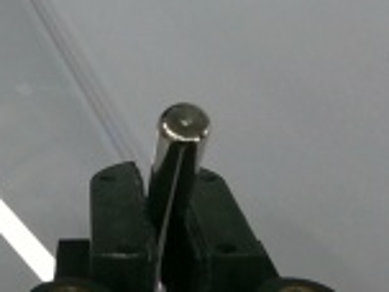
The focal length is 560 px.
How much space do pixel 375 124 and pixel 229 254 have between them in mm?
95

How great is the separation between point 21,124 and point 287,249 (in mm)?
73

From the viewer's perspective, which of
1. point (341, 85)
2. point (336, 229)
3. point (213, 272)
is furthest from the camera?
point (341, 85)

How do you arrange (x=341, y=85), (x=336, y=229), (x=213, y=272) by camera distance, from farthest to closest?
(x=341, y=85), (x=336, y=229), (x=213, y=272)

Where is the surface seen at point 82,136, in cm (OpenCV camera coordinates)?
(-2.9, -0.2, 14.2)

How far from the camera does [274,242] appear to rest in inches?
5.25

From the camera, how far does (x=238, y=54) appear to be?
0.542 feet

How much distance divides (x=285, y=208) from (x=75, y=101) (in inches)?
2.40

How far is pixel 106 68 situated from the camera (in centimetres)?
15.6

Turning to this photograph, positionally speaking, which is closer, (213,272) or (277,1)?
(213,272)

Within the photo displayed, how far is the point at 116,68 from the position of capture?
0.514 ft

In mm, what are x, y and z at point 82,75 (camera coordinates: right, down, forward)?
(-31, -20, 154)

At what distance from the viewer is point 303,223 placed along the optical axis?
0.451ft

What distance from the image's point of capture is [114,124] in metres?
0.146

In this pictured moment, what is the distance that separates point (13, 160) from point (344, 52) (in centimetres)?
10.0

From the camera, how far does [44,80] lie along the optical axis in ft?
0.494

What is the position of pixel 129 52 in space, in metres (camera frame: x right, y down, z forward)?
(-0.019, -0.027, 0.160)

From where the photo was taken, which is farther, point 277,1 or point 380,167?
point 277,1

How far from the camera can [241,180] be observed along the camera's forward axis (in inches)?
5.58

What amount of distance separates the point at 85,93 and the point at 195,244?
8.1cm

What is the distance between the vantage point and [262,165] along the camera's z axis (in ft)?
0.477

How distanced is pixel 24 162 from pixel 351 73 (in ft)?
0.312

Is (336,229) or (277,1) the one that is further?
(277,1)
